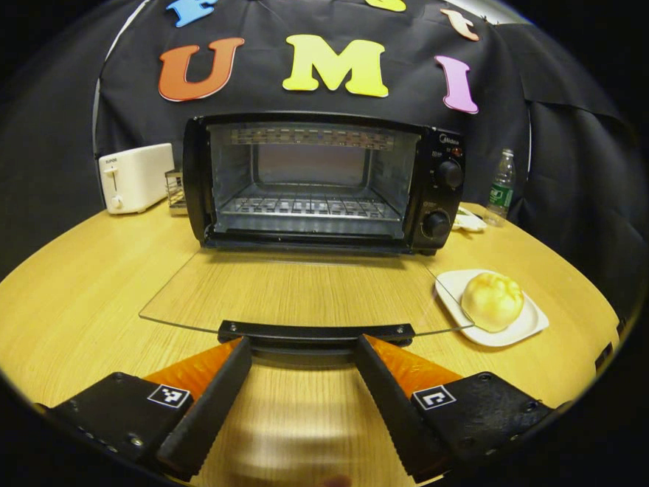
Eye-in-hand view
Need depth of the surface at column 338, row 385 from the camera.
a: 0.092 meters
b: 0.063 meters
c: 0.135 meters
c
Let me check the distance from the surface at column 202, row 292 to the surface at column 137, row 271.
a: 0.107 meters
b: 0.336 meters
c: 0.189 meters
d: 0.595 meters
a
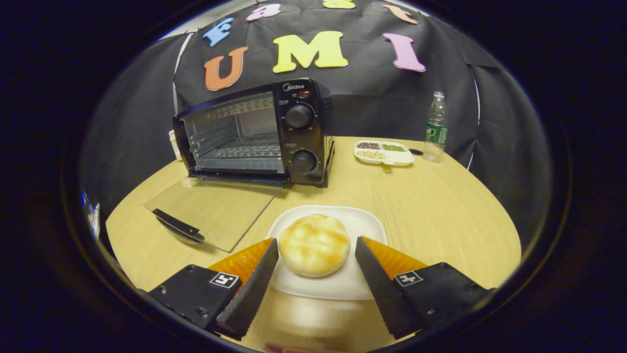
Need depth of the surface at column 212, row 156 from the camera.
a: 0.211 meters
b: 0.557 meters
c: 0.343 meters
c
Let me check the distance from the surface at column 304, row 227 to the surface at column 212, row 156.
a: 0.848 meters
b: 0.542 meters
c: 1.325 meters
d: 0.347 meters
d
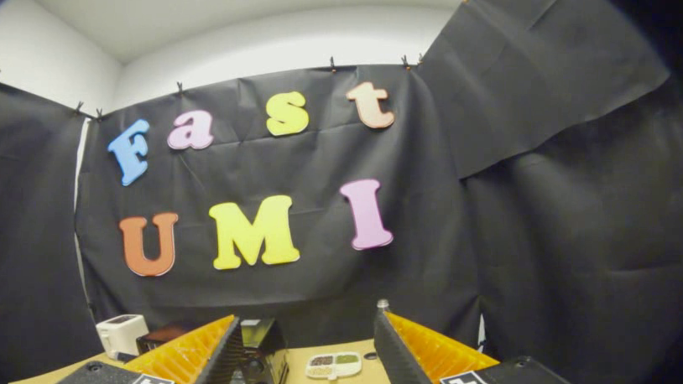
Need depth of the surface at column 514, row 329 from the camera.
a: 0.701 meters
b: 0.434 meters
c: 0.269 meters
a
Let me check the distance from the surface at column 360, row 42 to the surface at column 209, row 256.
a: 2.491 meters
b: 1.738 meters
b
